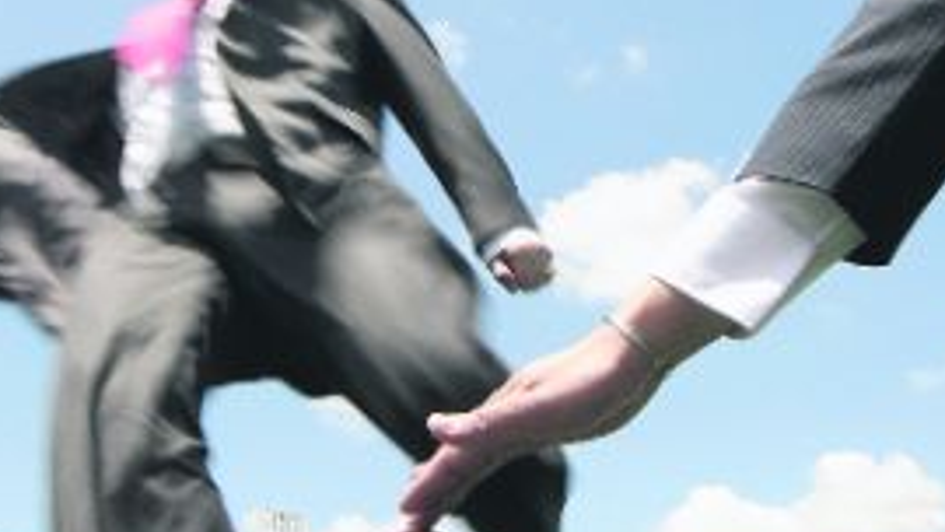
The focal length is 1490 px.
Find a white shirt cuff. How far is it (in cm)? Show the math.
Pixel: (757, 250)
Opposite edges: (663, 281), (852, 218)
Size in the image = sqrt((852 - 663)^2 + (281 - 218)^2) = 199 px
True size ≈ 10.3 cm
Distance from the camera = focal length * true size / size in the image = 1490 * 10.3 / 199 = 77.1 cm
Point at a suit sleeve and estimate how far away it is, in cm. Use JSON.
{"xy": [911, 78], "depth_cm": 77.7}
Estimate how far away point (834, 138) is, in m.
0.769
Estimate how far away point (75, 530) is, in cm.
139.6
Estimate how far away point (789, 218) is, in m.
0.769
